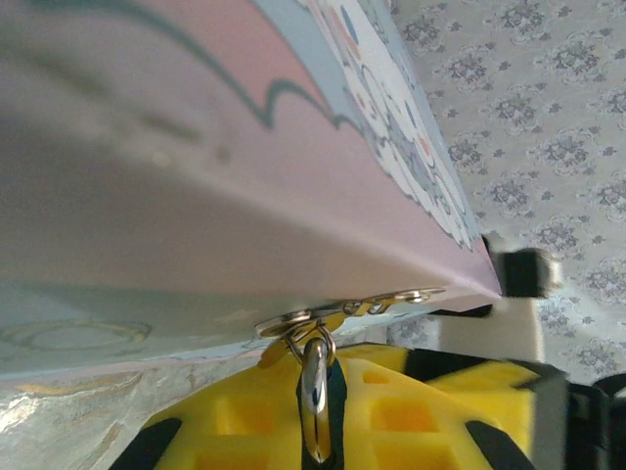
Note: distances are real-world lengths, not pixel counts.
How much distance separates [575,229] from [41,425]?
59.9 cm

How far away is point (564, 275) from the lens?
53.7 centimetres

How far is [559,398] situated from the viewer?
5.22 inches

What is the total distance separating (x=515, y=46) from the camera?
0.508 meters

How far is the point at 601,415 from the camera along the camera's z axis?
149mm

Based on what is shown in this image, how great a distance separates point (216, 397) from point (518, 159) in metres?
0.567

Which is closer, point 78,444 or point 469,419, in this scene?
point 469,419

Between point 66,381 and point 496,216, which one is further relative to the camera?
point 496,216

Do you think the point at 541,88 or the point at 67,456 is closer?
the point at 67,456

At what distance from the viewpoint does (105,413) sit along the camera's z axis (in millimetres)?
148

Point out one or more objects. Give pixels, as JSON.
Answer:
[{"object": "small padlock", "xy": [315, 387]}]

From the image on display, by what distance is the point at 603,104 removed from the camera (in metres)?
0.482

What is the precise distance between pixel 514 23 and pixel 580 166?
210 millimetres

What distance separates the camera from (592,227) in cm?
51.3

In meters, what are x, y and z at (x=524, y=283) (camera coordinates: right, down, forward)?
(0.100, 0.023, 0.184)

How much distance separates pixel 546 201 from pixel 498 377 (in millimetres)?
485

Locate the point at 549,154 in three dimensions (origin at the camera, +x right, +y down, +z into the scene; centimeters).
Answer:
(31.4, -11.0, 51.7)

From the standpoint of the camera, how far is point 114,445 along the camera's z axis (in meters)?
0.154
